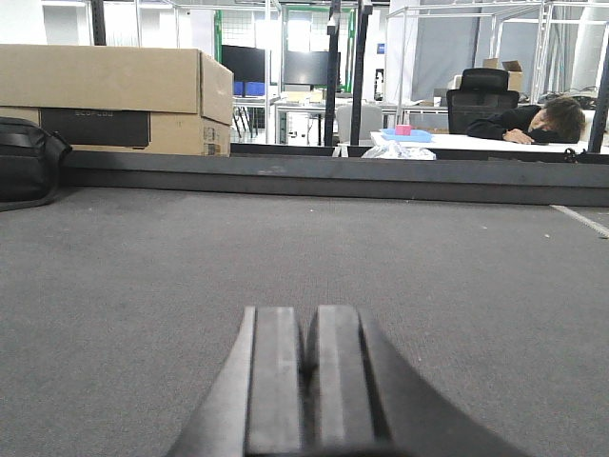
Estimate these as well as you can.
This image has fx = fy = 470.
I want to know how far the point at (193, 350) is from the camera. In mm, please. 412mm
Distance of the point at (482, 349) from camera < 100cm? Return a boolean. true
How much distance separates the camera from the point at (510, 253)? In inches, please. 26in
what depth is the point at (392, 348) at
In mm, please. 99mm
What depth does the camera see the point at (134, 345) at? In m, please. 0.42m
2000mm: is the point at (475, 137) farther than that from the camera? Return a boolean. true
